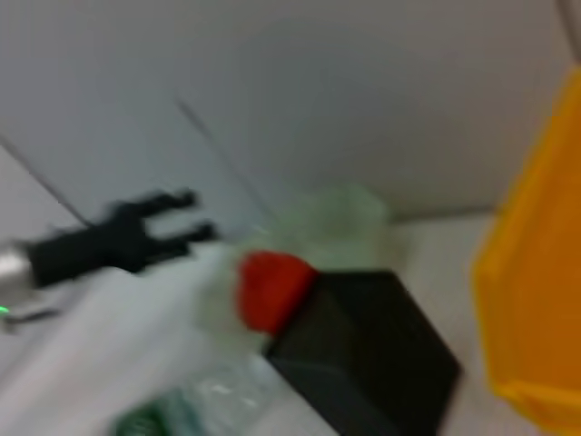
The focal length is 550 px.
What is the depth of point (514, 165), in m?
0.453
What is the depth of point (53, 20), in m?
0.625
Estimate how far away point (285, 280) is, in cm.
51.5
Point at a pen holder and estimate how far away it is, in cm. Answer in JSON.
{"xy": [373, 353], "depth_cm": 32.7}
